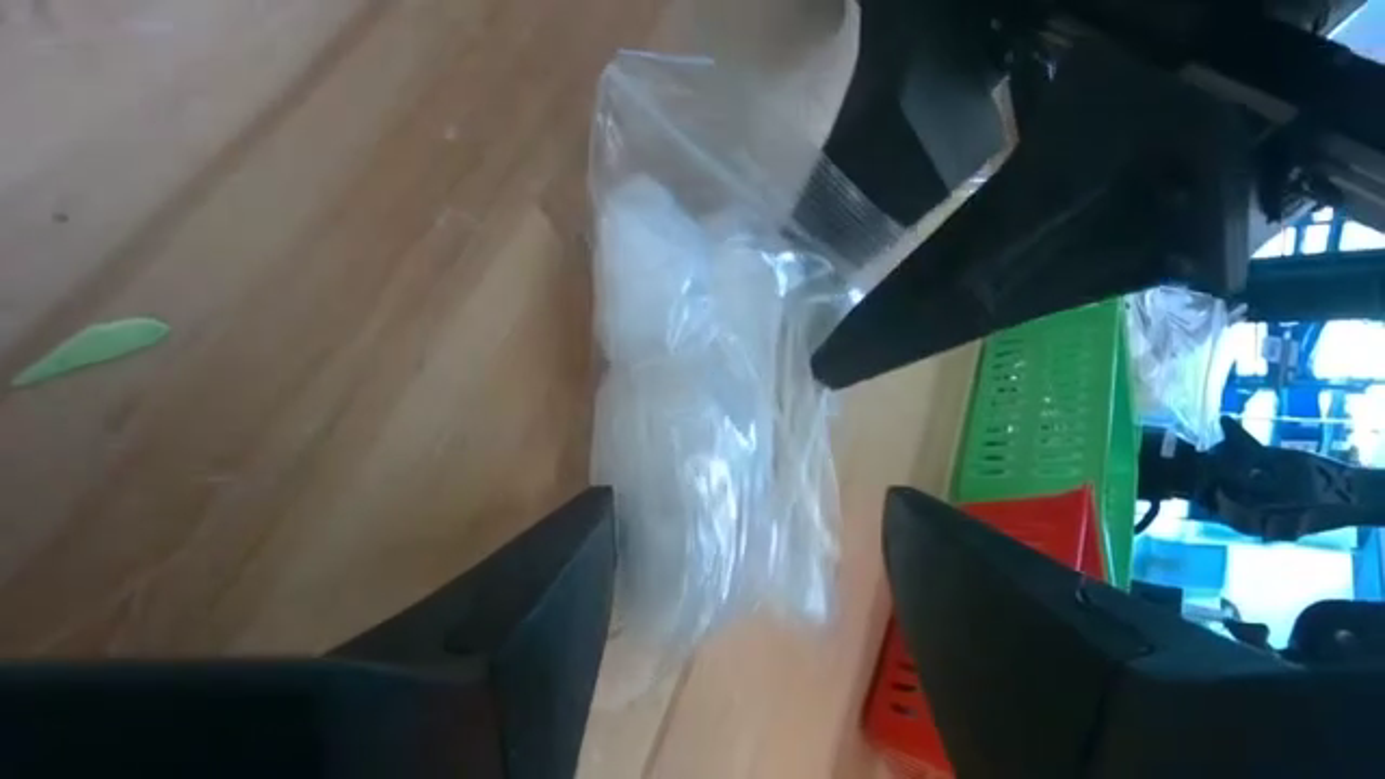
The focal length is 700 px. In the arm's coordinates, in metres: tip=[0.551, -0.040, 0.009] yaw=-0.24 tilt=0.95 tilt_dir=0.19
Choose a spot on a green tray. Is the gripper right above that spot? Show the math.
Green tray: at (1050, 436)
Going straight down, the gripper lands at: (719, 513)
Gap right in the image ≈ 0.213 m
Gap up in the image ≈ 0.002 m
Image right, in the arm's axes = (cos(yaw), sin(yaw)) = (cos(-0.24), sin(-0.24)) = (0.971, -0.238)
Image up, in the arm's axes = (-sin(yaw), cos(yaw)) = (0.238, 0.971)
Move = gap right · image right + gap up · image up = 0.213 · (0.971, -0.238) + 0.002 · (0.238, 0.971) = (0.207, -0.049) m
New position = tip + move = (0.551, -0.040) + (0.207, -0.049) = (0.758, -0.089) m
Length of the move = √(0.207² + (-0.049)²) = 0.213 m
Lined up (within 0.02 m)? 0.213 ≥ 0.02, so no
